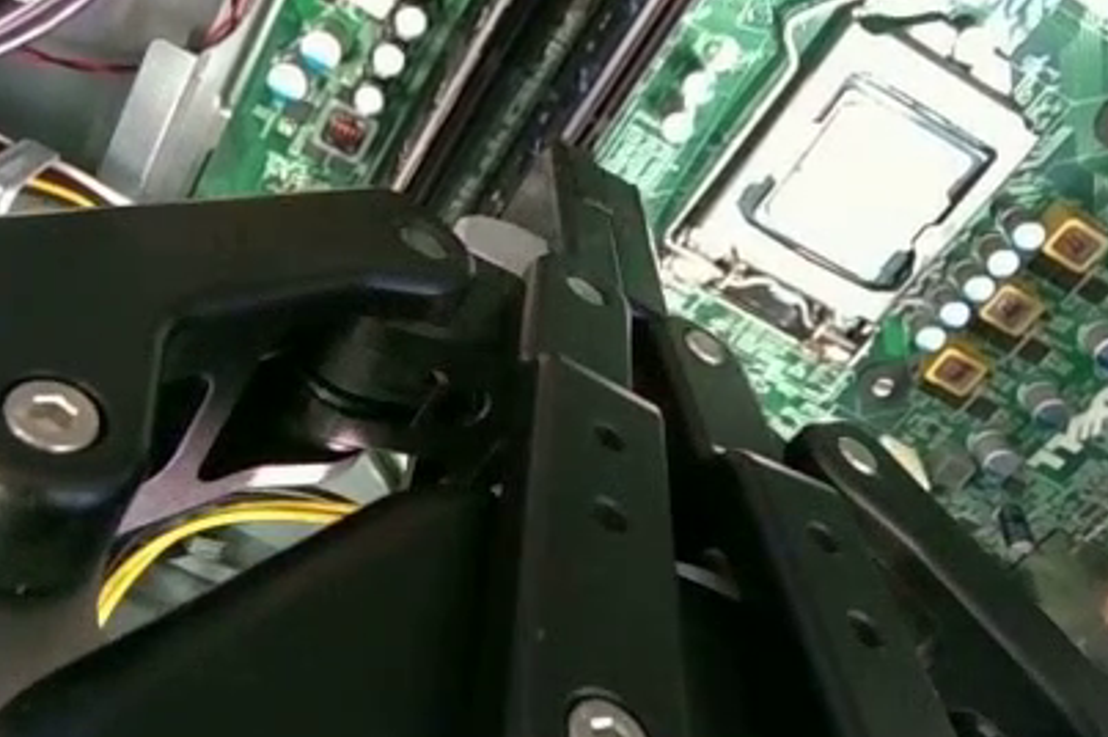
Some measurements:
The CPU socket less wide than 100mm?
Yes
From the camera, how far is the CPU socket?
218mm
